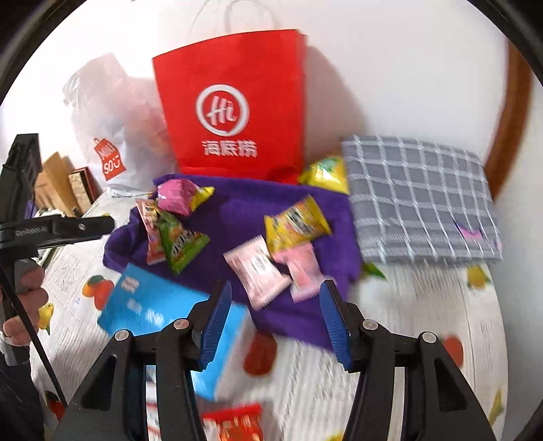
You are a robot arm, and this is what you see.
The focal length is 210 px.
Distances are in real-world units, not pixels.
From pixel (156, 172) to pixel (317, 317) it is 38 cm.
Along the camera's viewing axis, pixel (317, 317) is 18 cm out.
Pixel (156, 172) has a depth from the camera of 35 cm.
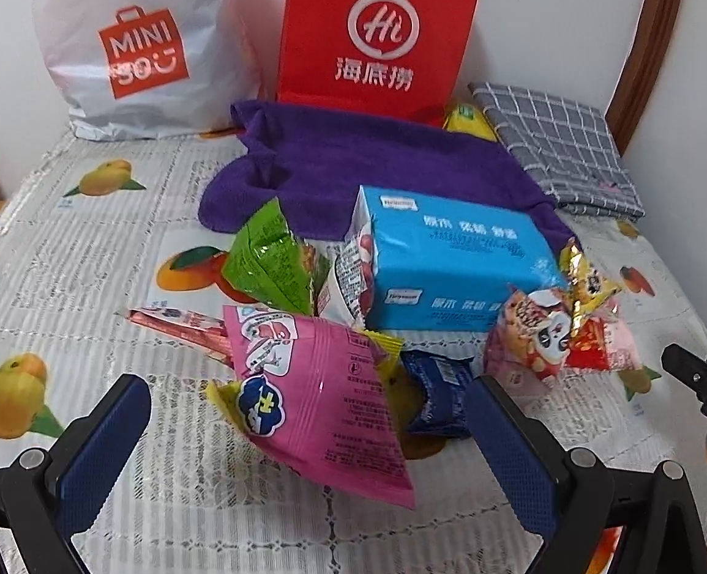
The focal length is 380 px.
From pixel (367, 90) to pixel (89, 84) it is 33 cm.
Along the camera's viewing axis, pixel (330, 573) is 14 cm out.
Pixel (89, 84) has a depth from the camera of 29 cm.
